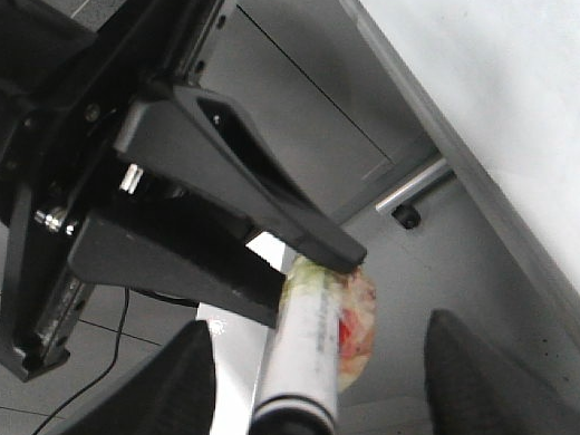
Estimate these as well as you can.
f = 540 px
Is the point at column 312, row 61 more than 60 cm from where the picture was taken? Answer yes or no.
yes

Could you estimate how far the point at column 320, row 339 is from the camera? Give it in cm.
12.1 cm

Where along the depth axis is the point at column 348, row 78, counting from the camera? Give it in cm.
117.1 cm

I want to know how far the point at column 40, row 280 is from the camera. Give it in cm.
18.1 cm

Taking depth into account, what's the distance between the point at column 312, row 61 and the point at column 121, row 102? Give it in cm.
100.1 cm

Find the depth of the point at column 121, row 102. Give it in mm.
162 mm

